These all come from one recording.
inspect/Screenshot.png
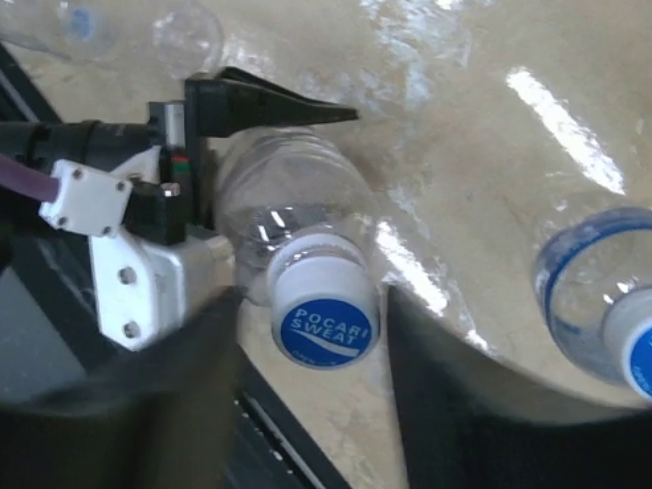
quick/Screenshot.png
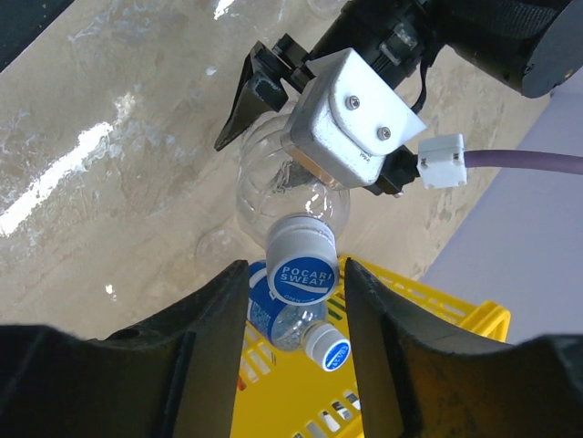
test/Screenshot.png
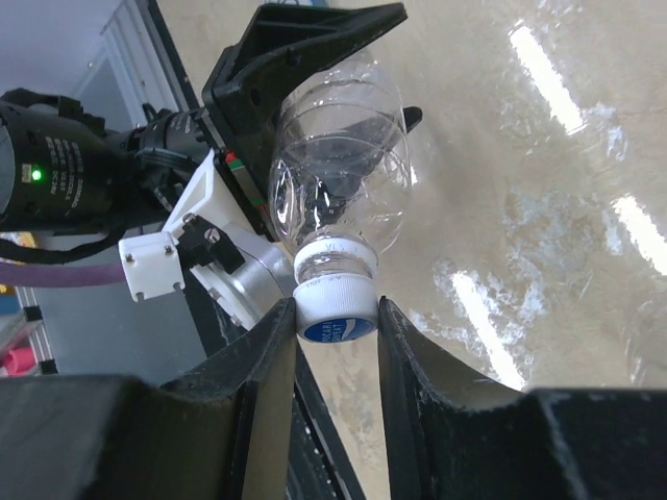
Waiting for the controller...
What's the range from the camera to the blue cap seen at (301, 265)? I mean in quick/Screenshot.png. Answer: around 142 millimeters
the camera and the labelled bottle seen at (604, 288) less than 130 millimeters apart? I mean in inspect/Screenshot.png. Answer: nope
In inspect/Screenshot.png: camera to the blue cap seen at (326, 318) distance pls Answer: around 140 millimeters
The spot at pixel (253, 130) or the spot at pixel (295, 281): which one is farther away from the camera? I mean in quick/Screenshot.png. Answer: the spot at pixel (253, 130)
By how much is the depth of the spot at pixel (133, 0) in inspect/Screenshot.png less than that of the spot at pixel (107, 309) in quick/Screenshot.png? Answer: 60 millimeters
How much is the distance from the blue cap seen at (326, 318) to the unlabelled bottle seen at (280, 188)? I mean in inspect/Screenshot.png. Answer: around 61 millimeters
